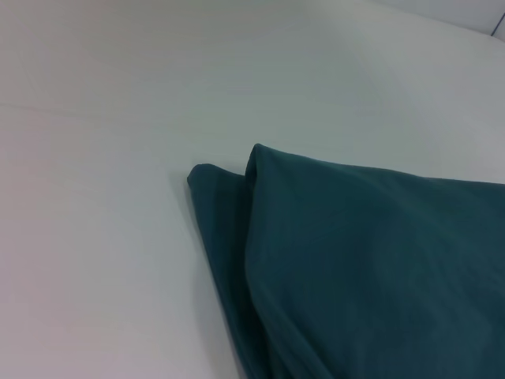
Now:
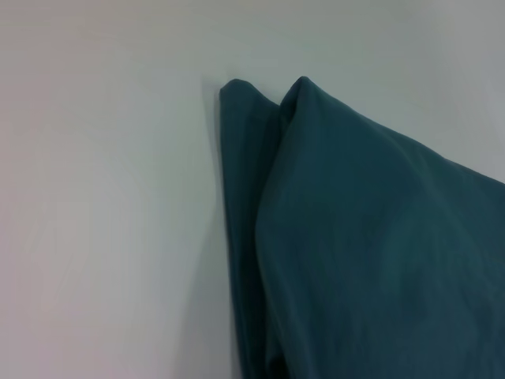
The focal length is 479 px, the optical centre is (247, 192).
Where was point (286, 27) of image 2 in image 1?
[240, 127]
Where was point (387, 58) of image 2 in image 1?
[349, 122]
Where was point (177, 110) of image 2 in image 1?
[144, 249]
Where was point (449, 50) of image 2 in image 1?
[409, 92]
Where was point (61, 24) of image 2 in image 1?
[10, 204]
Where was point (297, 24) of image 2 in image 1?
[250, 121]
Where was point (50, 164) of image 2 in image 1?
[17, 356]
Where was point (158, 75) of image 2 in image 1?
[119, 219]
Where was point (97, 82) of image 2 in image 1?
[55, 249]
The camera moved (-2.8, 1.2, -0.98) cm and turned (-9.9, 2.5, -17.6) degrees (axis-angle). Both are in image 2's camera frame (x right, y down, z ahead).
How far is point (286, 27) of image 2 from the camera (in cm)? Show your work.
In image 1: (240, 127)
Lens distortion: small
With the camera's turn undone = (240, 127) rotated by (9.9, -2.5, 17.6) degrees = (252, 39)
Disparity in x = 252 - 286 = -34 px
Pixels from centre = 252 - 247 = 5 px
Depth = (focal length * move right - pixels from centre * move ahead) / disparity = (479 * (-2.8) - 5 * (-0.98)) / (-34) = (-1341.2 - (-4.9)) / (-34) = -1336.3 / (-34) = 39.3 cm
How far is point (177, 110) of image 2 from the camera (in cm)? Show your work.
In image 1: (144, 249)
Lens distortion: small
With the camera's turn undone = (144, 249) rotated by (9.9, -2.5, 17.6) degrees = (122, 130)
Disparity in x = 122 - 177 = -55 px
Pixels from centre = 122 - 247 = -125 px
Depth = (focal length * move right - pixels from centre * move ahead) / disparity = (479 * (-2.8) - (-125) * (-0.98)) / (-55) = (-1341.2 - 122.5) / (-55) = -1463.7 / (-55) = 26.6 cm
